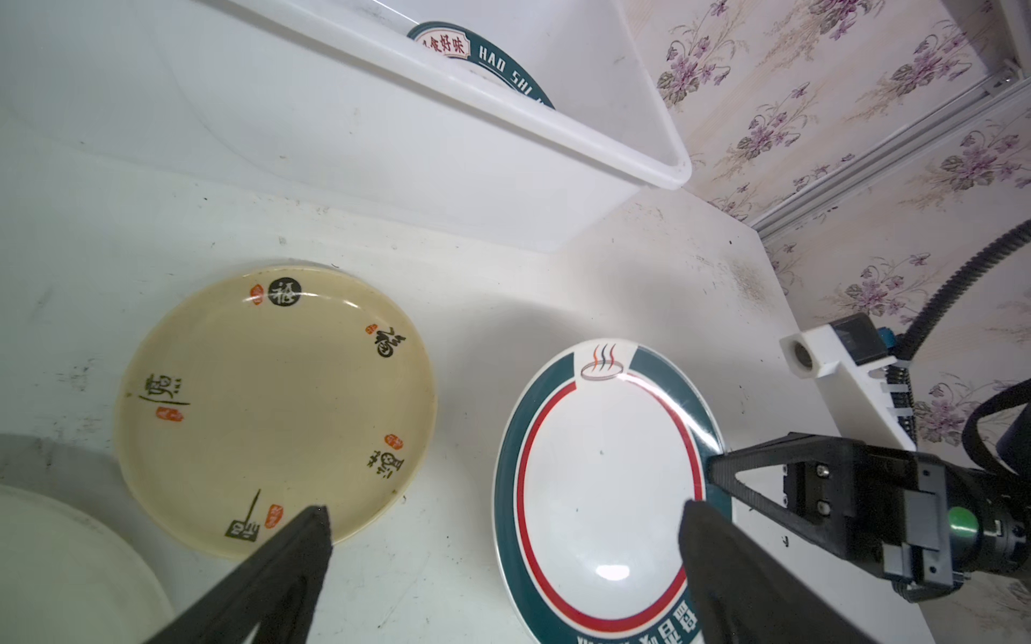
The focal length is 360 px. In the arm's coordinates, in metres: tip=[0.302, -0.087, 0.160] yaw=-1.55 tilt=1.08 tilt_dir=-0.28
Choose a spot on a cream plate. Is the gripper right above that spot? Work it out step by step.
Cream plate: pixel (272, 406)
Going straight down, the gripper lands at: (381, 534)
Offset right in the image ≈ -0.071 m
Offset up in the image ≈ 0.057 m
Image right, in the arm's axes = (cos(yaw), sin(yaw)) = (cos(-1.55), sin(-1.55)) = (0.021, -1.000)
Image up, in the arm's axes = (-sin(yaw), cos(yaw)) = (1.000, 0.021)
Move = offset right × image right + offset up × image up = -0.071 × (0.021, -1.000) + 0.057 × (1.000, 0.021) = (0.056, 0.072) m
Target = tip + move = (0.302, -0.087) + (0.056, 0.072) = (0.358, -0.015) m
Distance to move = √(0.056² + 0.072²) = 0.091 m
Lined up (within 0.02 m)? 0.091 ≥ 0.02, so no
